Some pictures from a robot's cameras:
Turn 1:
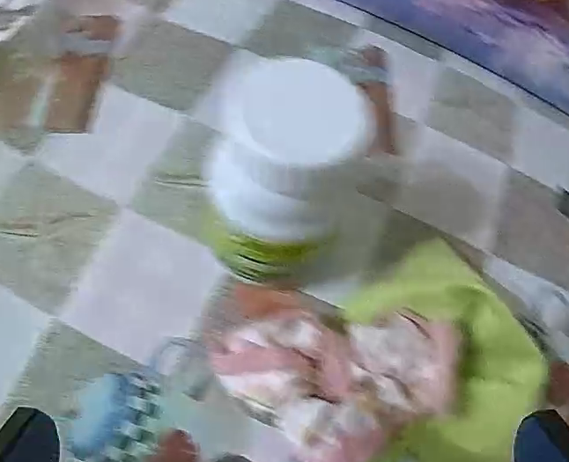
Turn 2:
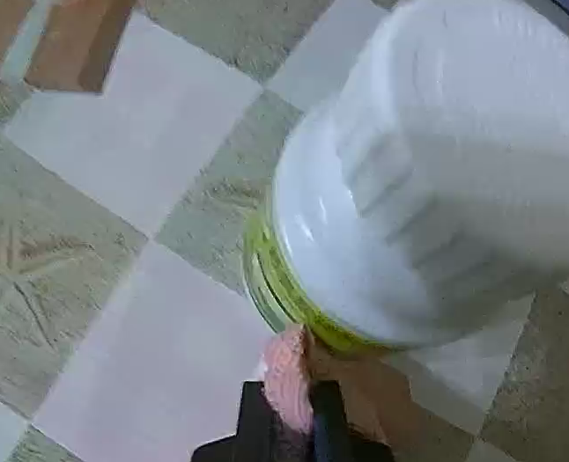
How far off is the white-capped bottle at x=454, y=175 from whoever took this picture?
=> Around 7.0 centimeters.
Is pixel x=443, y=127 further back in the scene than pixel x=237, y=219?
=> No.
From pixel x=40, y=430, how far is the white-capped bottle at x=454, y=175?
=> About 13.2 centimeters.
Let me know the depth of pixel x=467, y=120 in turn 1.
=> Estimated at 33.7 centimeters.
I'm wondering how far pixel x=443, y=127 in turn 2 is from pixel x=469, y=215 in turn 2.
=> Approximately 1.3 centimeters.
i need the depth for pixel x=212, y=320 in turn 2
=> That's 15.9 centimeters.
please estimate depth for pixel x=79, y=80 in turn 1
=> 29.9 centimeters from the camera.
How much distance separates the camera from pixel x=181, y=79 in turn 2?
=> Depth: 18.1 centimeters.
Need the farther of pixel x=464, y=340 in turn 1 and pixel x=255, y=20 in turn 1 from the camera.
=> Pixel x=255, y=20 in turn 1 lies farther out.
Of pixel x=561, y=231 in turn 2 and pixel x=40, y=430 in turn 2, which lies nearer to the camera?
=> That would be pixel x=561, y=231 in turn 2.
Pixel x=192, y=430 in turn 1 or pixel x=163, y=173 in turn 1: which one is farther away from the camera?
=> Farther: pixel x=163, y=173 in turn 1
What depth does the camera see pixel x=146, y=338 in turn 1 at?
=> Estimated at 24.1 centimeters.
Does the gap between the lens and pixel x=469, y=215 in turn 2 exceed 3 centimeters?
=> Yes.
